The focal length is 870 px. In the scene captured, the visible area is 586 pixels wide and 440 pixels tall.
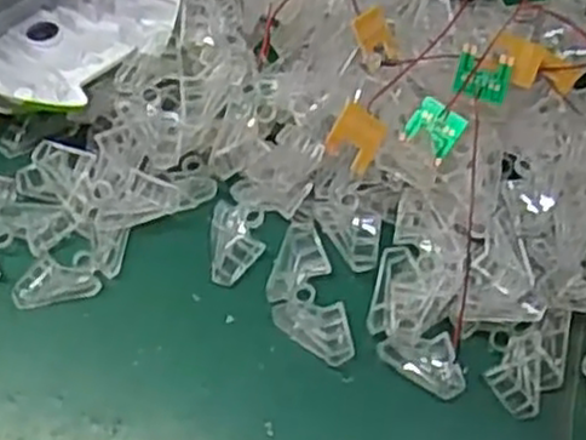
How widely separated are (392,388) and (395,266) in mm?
53

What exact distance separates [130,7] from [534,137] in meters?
0.206

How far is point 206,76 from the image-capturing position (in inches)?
16.02

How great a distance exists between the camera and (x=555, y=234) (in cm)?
38.2

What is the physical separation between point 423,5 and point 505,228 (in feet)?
0.389

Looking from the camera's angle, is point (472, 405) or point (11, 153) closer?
point (472, 405)

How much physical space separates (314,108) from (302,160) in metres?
0.025

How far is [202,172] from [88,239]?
0.202 feet

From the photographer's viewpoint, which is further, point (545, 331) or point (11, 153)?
point (11, 153)

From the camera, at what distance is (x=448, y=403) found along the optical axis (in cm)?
37.3

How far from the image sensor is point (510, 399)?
14.67 inches

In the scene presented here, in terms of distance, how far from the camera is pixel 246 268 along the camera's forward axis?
1.310 ft

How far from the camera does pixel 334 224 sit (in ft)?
1.324

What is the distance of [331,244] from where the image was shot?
15.82 inches

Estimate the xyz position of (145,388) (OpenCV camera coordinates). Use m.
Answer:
(-0.064, 0.073, 0.377)

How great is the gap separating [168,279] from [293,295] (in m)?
0.058

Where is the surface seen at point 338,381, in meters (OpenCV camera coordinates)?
(0.020, 0.070, 0.379)

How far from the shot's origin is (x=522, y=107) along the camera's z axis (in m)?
0.396

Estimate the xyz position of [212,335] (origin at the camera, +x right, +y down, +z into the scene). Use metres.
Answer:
(-0.036, 0.051, 0.387)

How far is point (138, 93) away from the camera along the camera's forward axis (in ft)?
1.339
